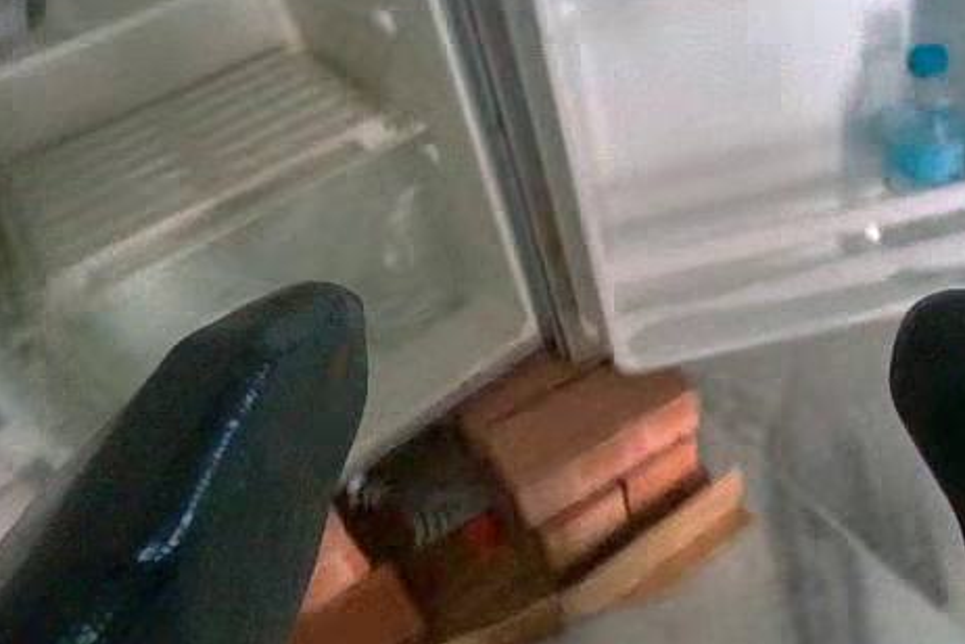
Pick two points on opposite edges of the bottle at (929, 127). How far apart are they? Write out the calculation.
Physical span: about 11.1 cm
Opposite edges: (929, 44), (929, 187)
Span in pixels = 187 - 44 = 143 px
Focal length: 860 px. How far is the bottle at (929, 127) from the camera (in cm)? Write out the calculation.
Depth = focal length * physical span / span in pixels = 860 * 11.1 / 143 = 66.8 cm
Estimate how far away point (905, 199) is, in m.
0.687
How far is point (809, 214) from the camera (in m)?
0.707
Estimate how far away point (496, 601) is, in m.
0.905
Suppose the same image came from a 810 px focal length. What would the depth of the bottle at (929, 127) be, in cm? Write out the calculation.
Depth = focal length * physical span / span in pixels = 810 * 11.1 / 143 = 62.9 cm
